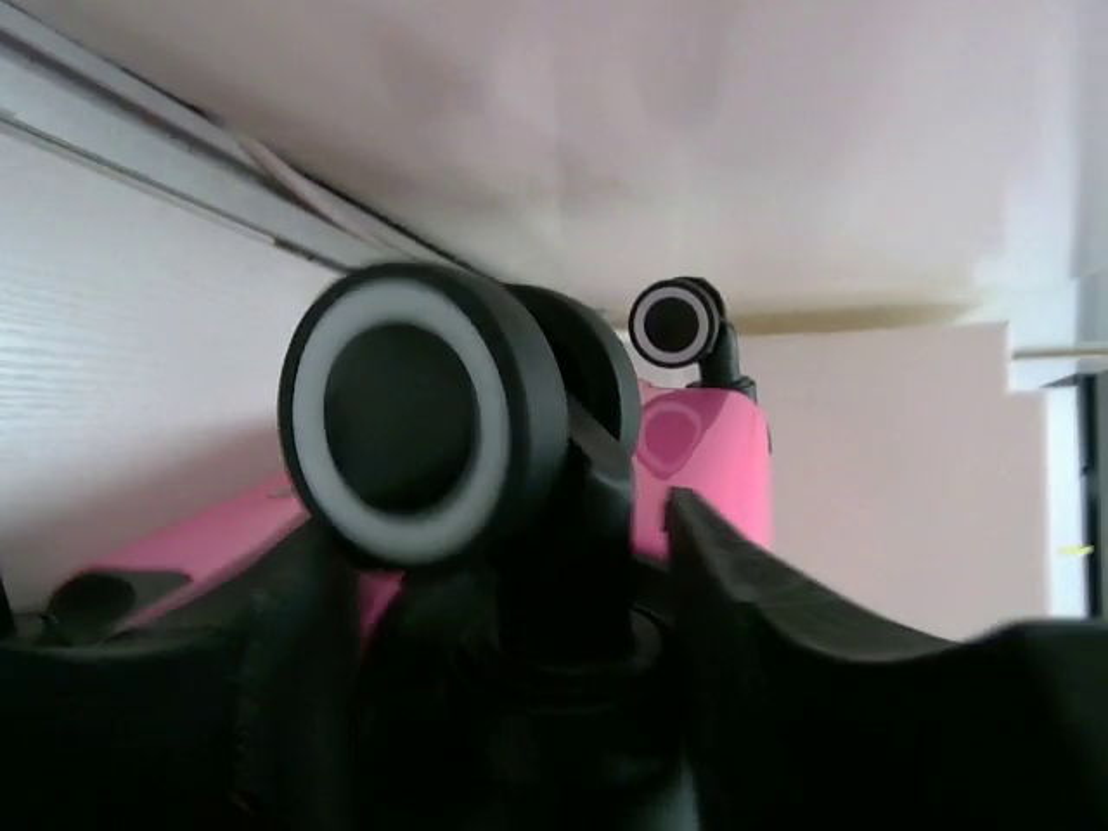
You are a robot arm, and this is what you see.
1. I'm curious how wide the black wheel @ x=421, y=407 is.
roughly 44 millimetres
